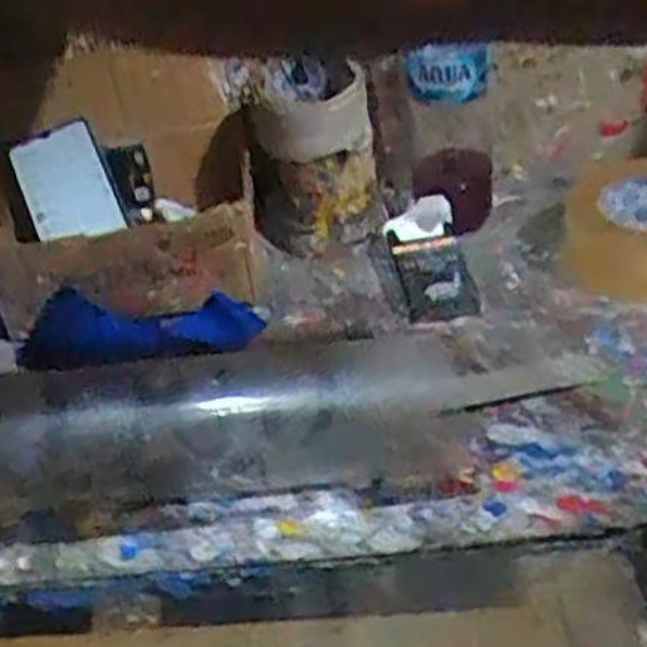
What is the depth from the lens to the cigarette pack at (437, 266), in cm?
71.2
